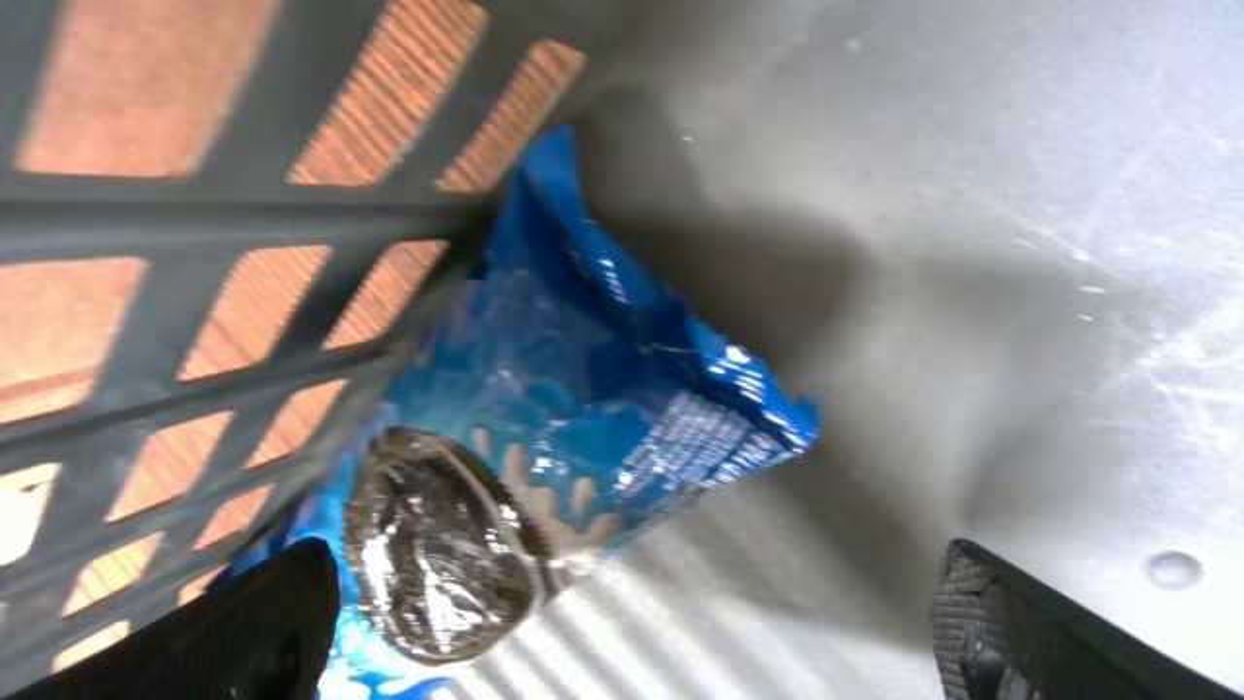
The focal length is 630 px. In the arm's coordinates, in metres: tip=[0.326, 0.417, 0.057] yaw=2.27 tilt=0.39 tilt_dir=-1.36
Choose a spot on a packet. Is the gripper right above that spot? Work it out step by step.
Packet: at (576, 409)
Spot straight below the gripper: (638, 543)
Error right in the picture ≈ -0.011 m
Error up in the picture ≈ 0.023 m
Picture right, in the arm's axes = (cos(yaw), sin(yaw)) = (cos(2.27), sin(2.27)) = (-0.644, 0.765)
Picture up, in the arm's axes = (-sin(yaw), cos(yaw)) = (-0.765, -0.644)
Move = error right × picture right + error up × picture up = -0.011 × (-0.644, 0.765) + 0.023 × (-0.765, -0.644) = (-0.011, -0.023) m
Goal = tip + move = (0.326, 0.417) + (-0.011, -0.023) = (0.315, 0.394) m
Length of the move = √((-0.011)² + (-0.023)²) = 0.025 m
Lined up (within 0.02 m)? 0.025 ≥ 0.02, so no
